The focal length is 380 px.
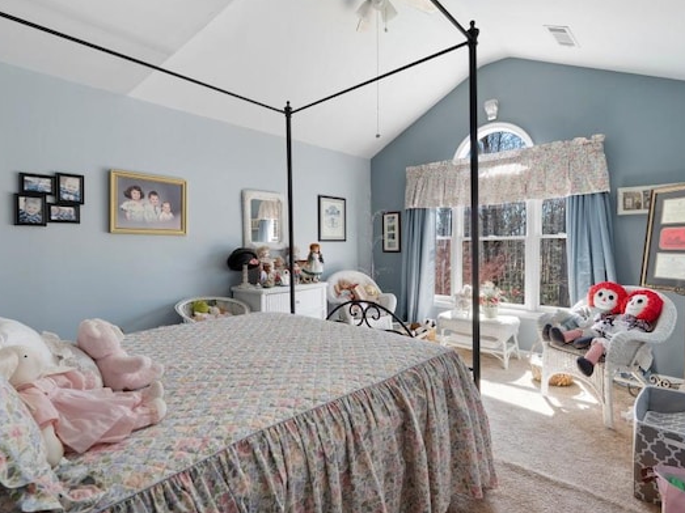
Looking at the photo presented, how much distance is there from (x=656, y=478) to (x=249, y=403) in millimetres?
1888

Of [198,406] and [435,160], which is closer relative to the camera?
[198,406]

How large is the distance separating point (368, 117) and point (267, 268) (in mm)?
2181

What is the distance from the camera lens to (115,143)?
3.05m

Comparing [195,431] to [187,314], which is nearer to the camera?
[195,431]

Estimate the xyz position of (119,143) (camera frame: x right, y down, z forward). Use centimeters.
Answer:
(-180, -92, 307)

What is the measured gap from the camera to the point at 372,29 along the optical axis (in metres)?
3.25

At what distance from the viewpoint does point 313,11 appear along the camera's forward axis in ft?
9.68

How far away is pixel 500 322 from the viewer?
3669 mm

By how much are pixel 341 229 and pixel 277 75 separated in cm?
214

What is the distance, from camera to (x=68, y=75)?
274 centimetres

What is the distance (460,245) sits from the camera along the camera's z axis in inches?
185

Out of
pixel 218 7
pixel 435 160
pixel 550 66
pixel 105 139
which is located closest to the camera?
pixel 218 7

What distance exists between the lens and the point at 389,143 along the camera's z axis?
5.20m

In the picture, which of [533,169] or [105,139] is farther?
[533,169]

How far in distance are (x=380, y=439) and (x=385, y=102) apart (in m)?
3.84

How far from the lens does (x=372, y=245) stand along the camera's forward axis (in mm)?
5383

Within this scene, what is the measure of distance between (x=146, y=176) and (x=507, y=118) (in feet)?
12.1

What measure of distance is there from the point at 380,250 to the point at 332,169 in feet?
4.29

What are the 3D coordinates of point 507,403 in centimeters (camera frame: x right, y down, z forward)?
(126, 112, 293)

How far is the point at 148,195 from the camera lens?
325 centimetres

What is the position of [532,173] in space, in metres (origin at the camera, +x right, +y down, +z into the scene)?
(1.95, -0.86, 3.90)

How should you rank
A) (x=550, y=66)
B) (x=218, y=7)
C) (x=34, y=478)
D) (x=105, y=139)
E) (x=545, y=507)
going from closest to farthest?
(x=34, y=478) < (x=545, y=507) < (x=218, y=7) < (x=105, y=139) < (x=550, y=66)
